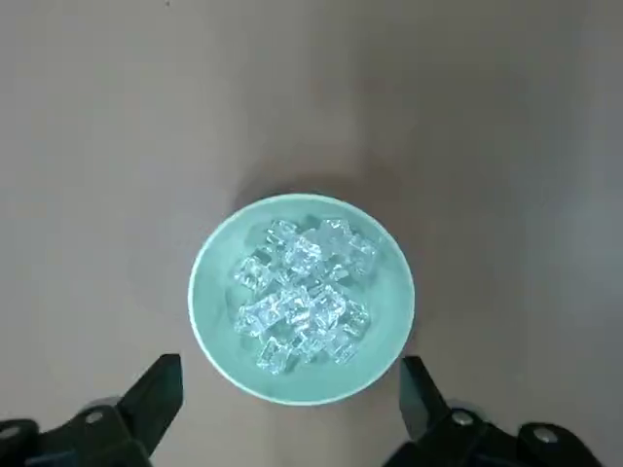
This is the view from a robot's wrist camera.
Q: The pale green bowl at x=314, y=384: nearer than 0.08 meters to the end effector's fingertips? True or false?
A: False.
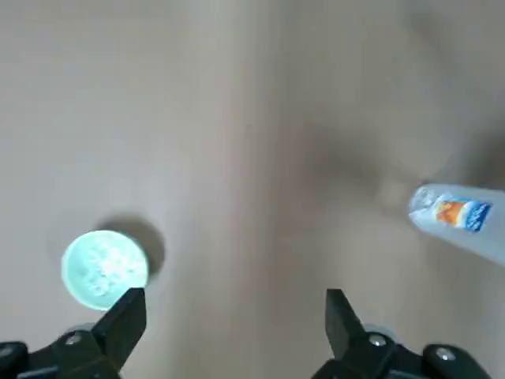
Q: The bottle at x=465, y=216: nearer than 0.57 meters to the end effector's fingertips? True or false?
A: True.
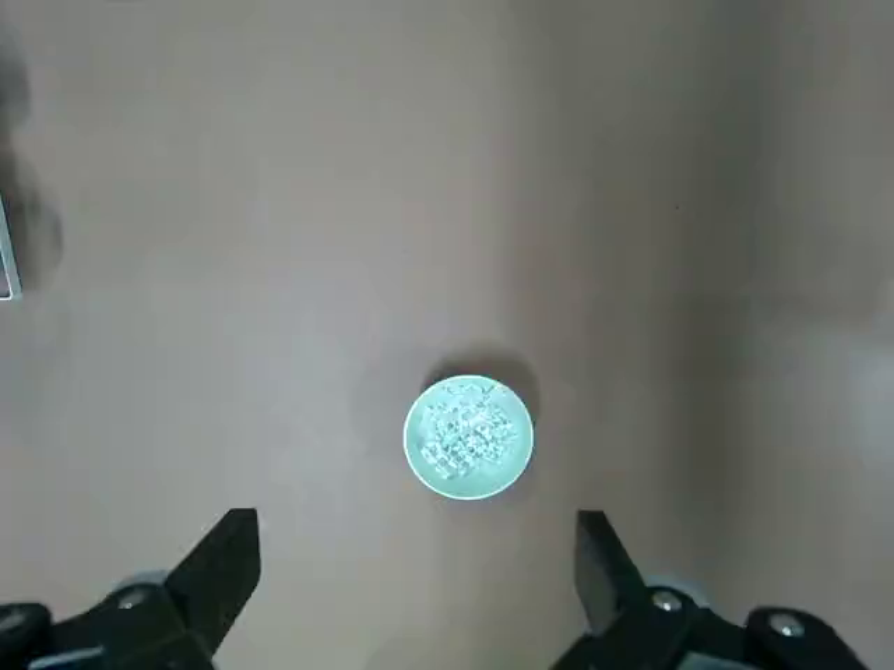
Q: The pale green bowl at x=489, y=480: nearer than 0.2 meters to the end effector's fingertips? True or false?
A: False.
